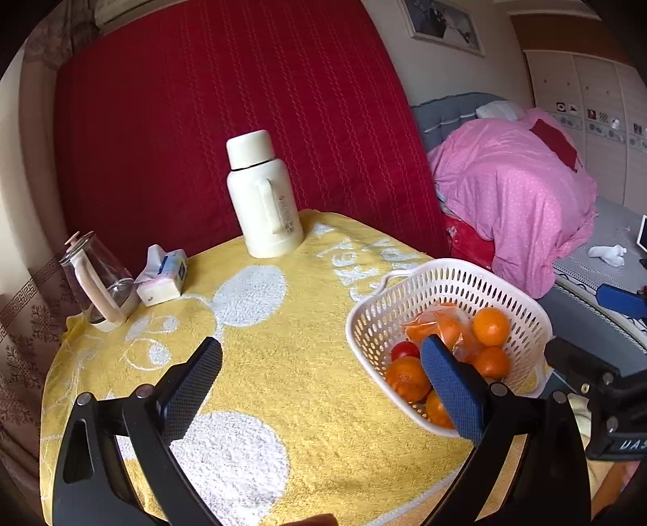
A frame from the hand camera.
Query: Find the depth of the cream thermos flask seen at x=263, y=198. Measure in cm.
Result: about 39.9 cm
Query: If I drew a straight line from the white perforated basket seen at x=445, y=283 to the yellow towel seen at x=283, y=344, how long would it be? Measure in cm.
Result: about 20.7 cm
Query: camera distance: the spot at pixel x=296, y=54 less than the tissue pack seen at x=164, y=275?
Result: nope
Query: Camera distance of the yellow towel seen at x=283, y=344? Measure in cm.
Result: about 29.5 cm
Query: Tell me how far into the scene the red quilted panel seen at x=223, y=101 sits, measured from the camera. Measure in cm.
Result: about 79.2 cm
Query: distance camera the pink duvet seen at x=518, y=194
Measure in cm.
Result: about 75.3 cm
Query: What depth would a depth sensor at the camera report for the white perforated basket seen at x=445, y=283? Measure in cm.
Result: about 26.1 cm
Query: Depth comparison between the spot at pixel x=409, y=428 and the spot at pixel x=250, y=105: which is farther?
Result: the spot at pixel x=250, y=105
